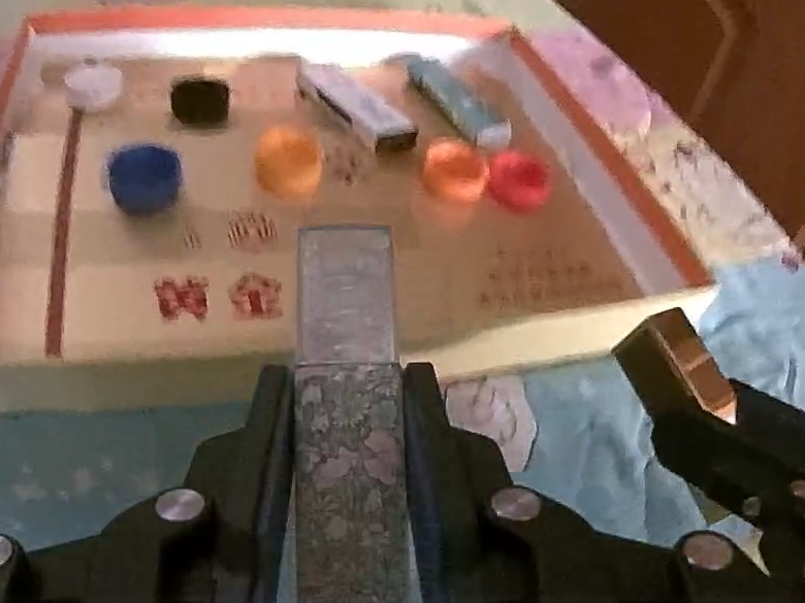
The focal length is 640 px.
Width-wise, the blue cap comes in at 1.2 inches.
Relative to the camera, the blue cap sits at a depth of 9.7 inches.
